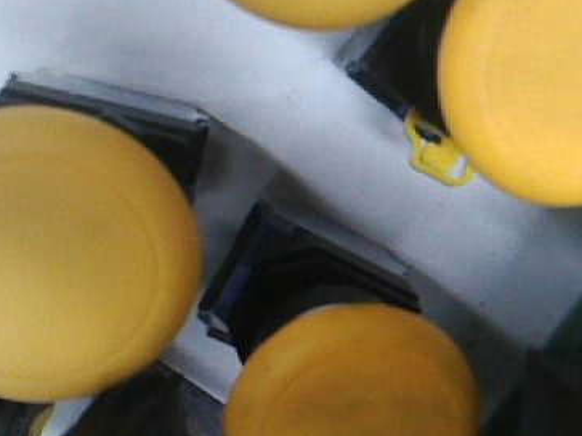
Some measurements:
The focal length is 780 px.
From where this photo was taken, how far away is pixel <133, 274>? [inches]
4in

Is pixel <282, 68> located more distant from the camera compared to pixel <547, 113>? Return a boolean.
true

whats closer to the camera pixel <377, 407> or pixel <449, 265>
pixel <377, 407>

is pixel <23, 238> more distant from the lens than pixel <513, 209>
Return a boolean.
false

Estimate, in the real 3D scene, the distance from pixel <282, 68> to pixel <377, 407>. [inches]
3in

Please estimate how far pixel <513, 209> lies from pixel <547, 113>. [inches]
3in

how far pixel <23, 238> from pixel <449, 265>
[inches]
4in

